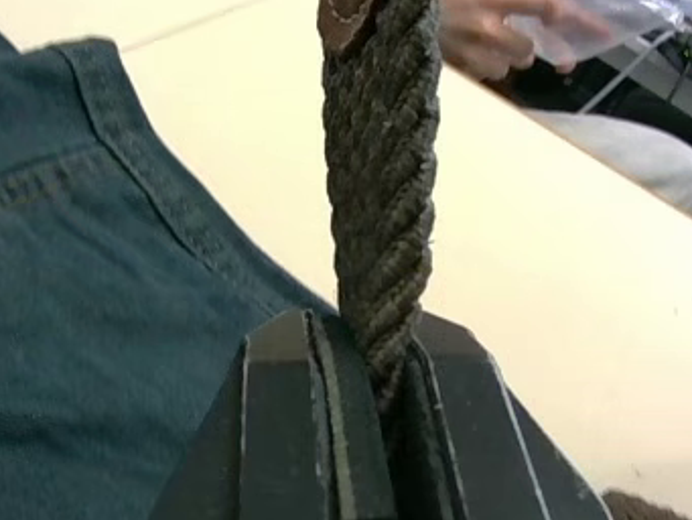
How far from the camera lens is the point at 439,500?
0.060 meters

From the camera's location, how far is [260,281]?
0.909 ft

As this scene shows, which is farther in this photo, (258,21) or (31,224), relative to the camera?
(258,21)

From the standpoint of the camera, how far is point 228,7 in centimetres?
47.0

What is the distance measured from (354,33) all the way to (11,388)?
15.2 cm

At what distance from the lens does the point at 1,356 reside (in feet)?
0.667

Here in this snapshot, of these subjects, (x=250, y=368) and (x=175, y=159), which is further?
(x=175, y=159)

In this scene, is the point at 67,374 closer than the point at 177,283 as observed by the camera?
Yes

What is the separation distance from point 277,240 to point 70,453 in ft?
0.449

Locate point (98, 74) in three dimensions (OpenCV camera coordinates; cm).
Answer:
(-9.2, -6.8, 29.2)

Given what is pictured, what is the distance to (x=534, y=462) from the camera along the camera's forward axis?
0.065 metres

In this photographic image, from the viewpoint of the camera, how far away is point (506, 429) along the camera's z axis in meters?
0.066

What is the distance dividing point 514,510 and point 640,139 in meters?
0.844

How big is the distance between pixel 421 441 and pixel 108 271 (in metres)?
0.199

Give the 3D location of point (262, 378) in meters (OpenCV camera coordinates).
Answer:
(-0.008, 0.011, 0.070)

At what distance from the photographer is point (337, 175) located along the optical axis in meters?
0.090

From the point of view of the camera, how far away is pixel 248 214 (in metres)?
0.314

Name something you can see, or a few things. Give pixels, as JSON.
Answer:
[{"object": "person", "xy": [520, 5]}]
